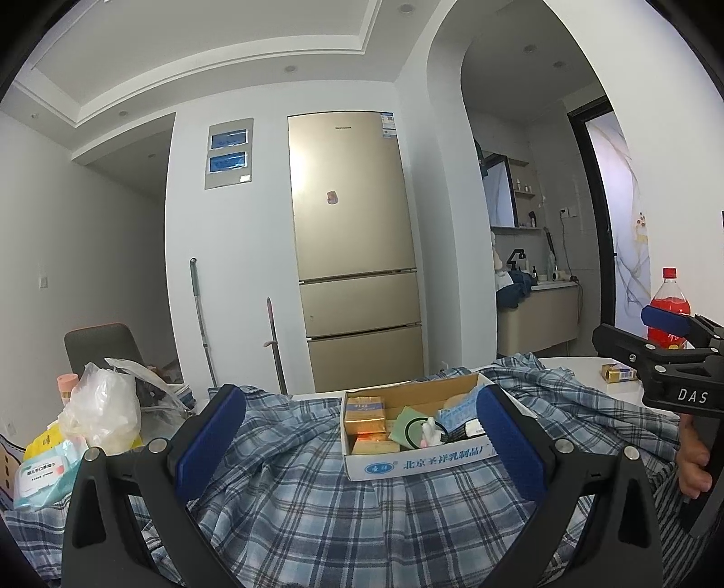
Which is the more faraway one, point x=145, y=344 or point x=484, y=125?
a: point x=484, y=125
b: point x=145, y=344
b

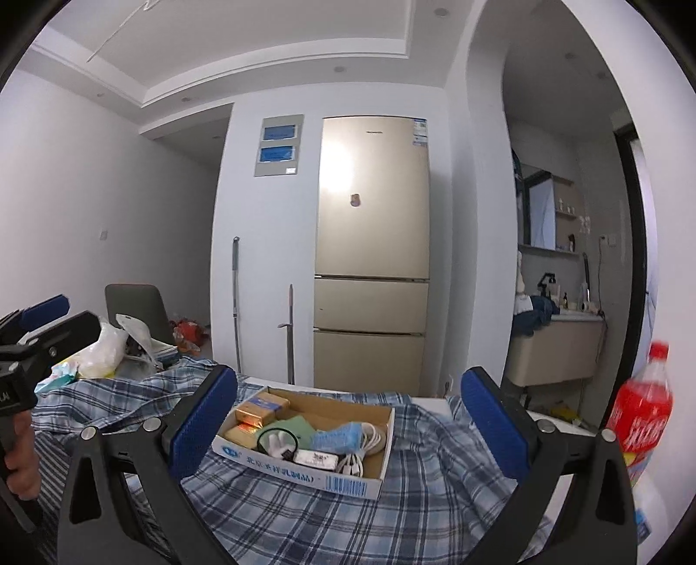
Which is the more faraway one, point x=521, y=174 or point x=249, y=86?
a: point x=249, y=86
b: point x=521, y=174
a

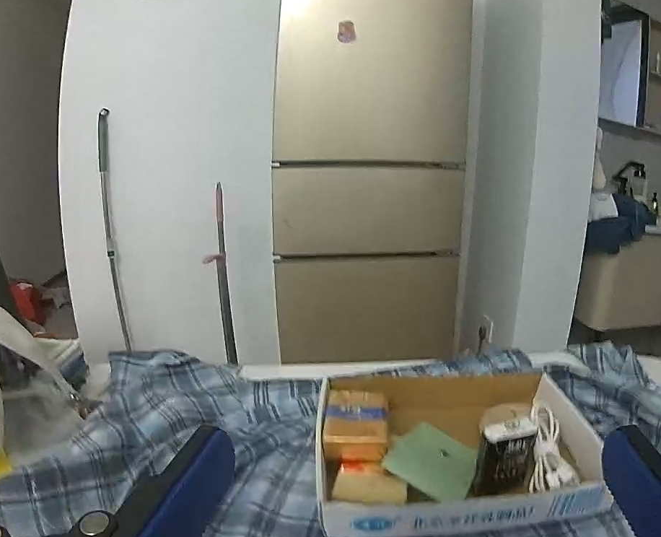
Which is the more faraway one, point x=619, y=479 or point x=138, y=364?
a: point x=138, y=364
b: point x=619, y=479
a

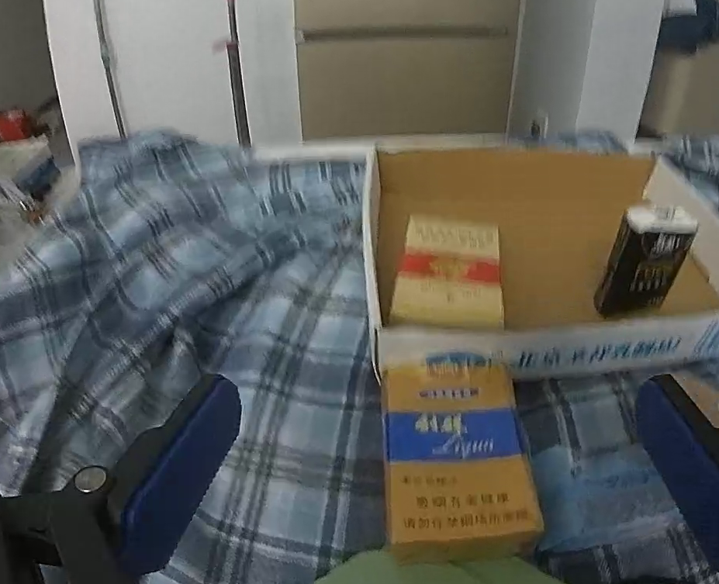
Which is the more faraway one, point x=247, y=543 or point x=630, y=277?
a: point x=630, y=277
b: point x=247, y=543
a

